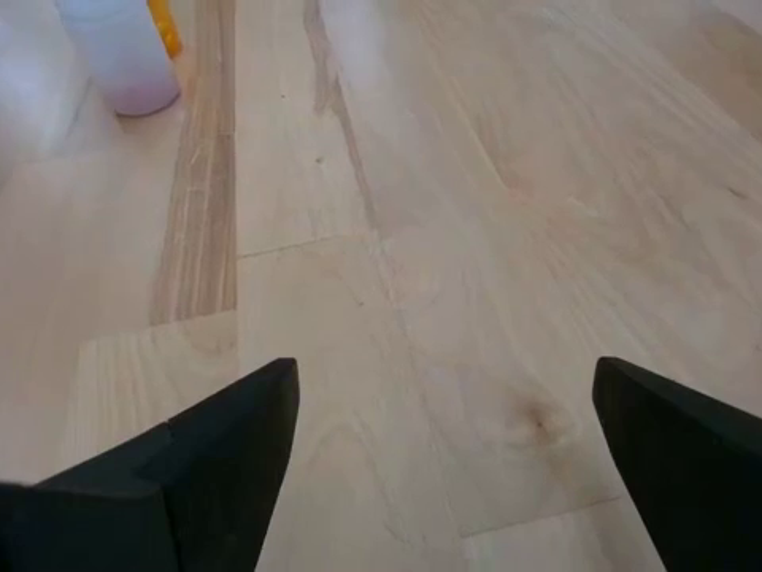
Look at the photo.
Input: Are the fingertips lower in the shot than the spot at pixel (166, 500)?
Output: No.
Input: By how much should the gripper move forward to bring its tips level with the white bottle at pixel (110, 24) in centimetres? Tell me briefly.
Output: The white bottle at pixel (110, 24): 12.9 centimeters.
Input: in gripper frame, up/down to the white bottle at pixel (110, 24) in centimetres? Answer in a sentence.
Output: Go 8.3 centimeters up.
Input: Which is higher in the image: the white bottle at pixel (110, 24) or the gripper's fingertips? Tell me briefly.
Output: The white bottle at pixel (110, 24) is higher in the image.
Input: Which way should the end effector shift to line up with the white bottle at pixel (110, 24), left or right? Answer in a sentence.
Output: For the white bottle at pixel (110, 24), it's left.
